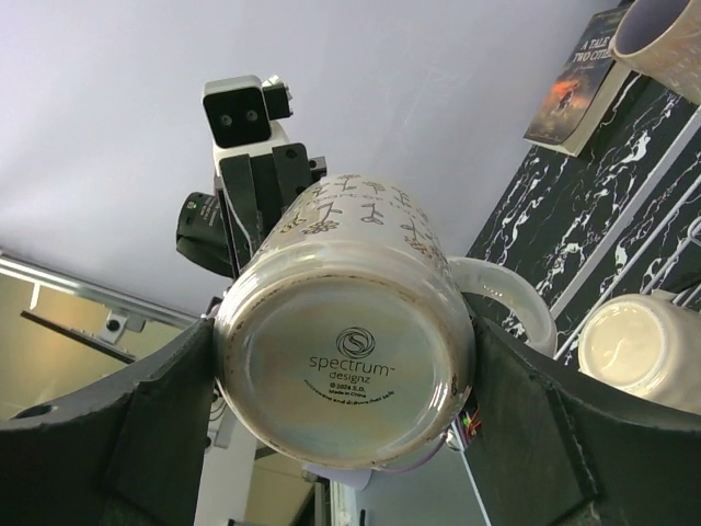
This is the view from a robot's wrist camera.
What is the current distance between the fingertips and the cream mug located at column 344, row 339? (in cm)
3.1
